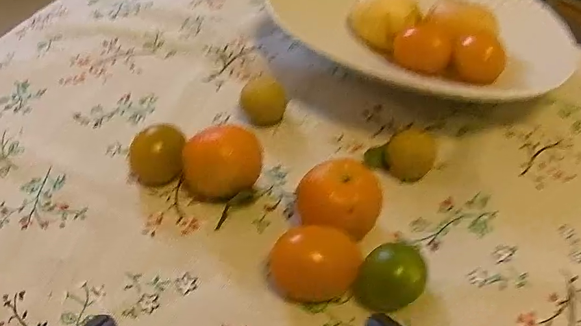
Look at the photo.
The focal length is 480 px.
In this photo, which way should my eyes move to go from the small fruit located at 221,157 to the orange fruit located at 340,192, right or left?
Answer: right
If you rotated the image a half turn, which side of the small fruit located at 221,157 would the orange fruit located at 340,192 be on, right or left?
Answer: left
